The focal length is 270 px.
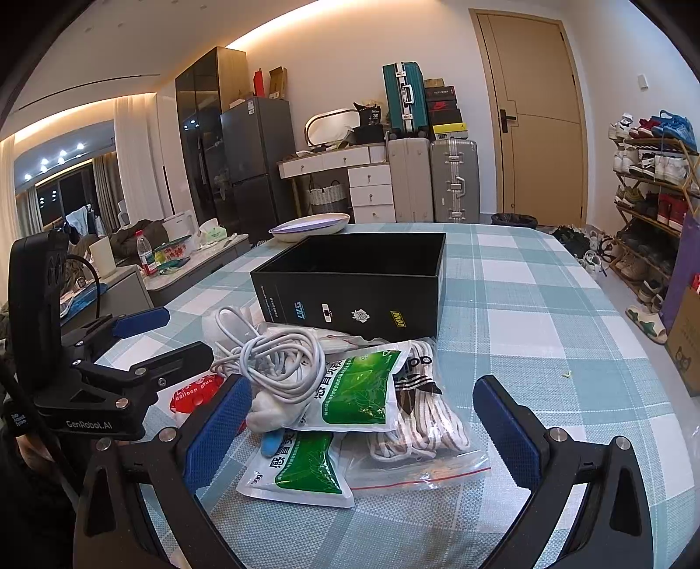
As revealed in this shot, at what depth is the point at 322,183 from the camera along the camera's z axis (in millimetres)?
2390

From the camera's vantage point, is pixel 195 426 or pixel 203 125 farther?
pixel 203 125

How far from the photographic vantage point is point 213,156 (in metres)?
2.258

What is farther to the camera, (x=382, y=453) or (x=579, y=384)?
(x=579, y=384)

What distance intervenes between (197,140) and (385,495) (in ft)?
11.161

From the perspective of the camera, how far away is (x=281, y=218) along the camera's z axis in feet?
7.680

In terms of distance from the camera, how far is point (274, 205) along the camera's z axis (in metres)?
2.247

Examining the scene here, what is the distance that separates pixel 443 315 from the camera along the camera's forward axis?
0.273 meters

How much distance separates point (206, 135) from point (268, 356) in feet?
10.460

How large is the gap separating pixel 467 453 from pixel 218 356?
181mm

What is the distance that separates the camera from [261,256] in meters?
0.544

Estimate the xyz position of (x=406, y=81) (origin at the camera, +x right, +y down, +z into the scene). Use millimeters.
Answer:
(315, -1615, 1439)

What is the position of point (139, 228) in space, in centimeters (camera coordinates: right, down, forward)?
(-188.7, -63.4, 160.9)

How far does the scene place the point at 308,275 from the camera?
22.2cm

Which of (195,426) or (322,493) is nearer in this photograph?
(195,426)

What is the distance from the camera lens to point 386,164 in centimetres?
182.6

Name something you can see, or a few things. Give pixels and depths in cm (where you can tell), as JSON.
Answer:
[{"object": "red-and-clear balloon packet", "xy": [193, 392]}, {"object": "coiled white cable", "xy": [280, 366]}, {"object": "open black box", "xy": [355, 280], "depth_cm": 20.9}, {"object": "white oval dish", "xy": [313, 226]}]

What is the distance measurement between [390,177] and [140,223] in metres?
2.181
